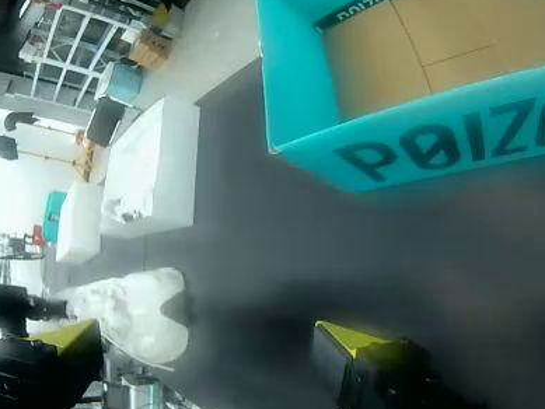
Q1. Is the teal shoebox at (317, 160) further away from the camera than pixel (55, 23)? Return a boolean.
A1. False

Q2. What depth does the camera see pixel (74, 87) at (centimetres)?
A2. 384.3 centimetres.

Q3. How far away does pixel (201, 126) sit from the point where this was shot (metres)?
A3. 0.658 metres.

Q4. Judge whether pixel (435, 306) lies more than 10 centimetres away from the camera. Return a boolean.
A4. True

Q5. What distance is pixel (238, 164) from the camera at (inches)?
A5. 21.3 inches.

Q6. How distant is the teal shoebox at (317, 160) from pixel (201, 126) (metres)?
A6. 0.456 metres.

